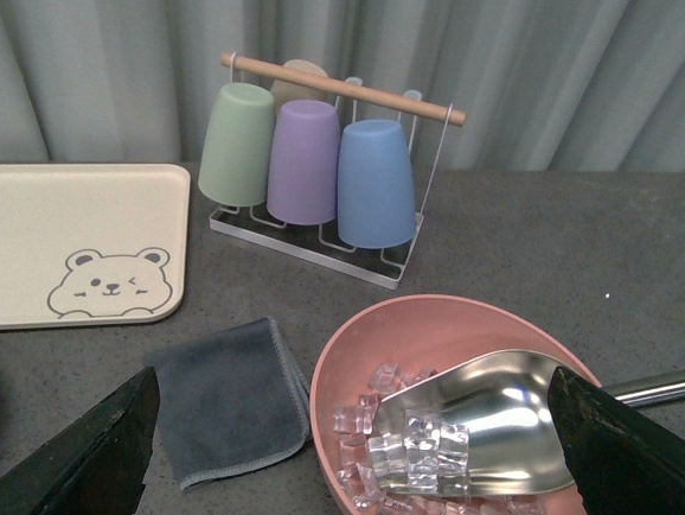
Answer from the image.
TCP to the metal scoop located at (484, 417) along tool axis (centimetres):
15
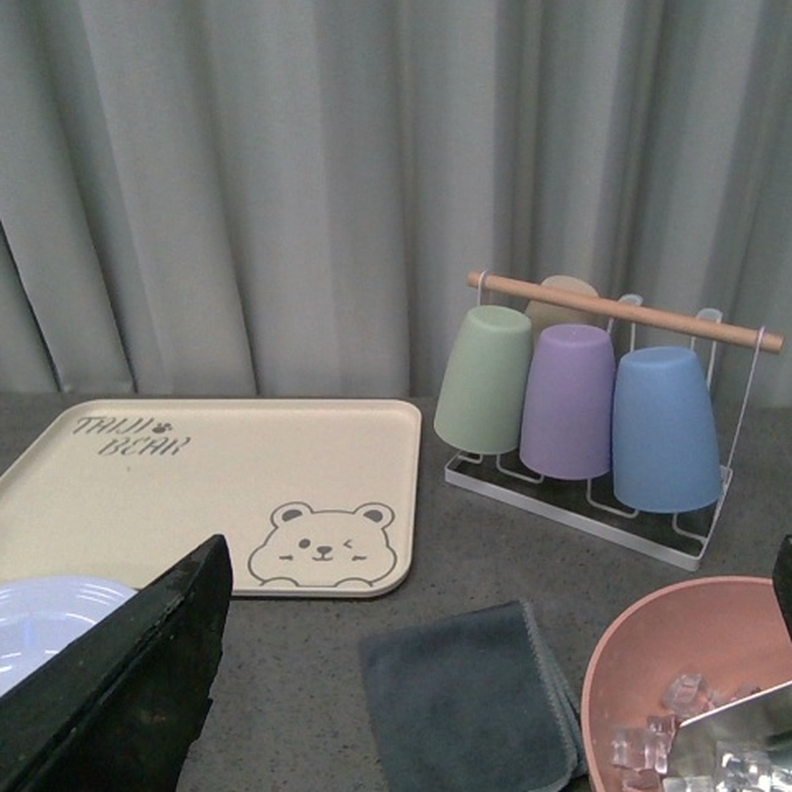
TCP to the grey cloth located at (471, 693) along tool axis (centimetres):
19
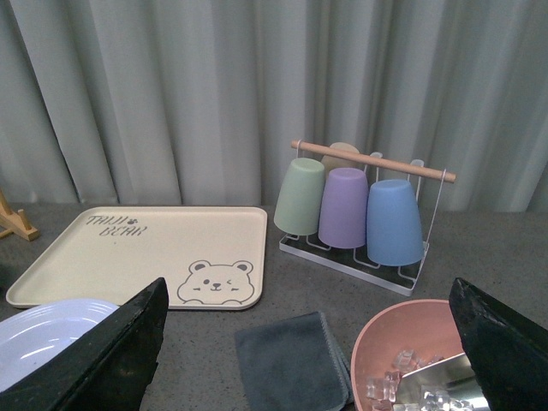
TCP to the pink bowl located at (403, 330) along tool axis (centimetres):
18
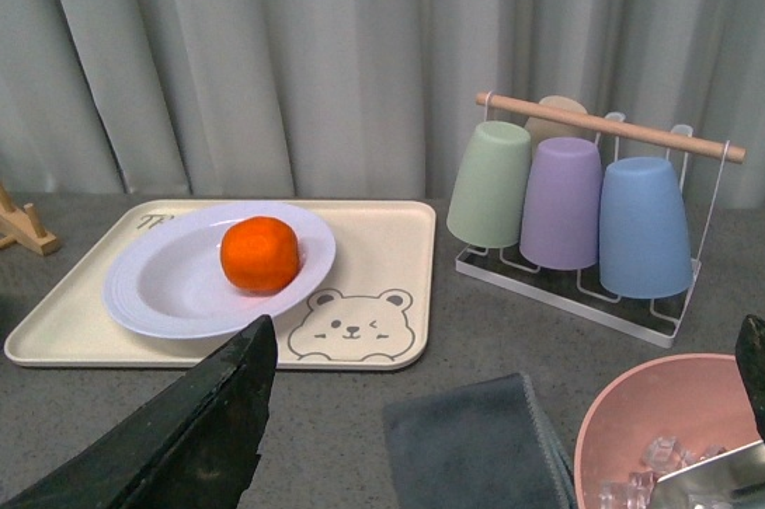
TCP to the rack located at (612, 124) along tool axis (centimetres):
40
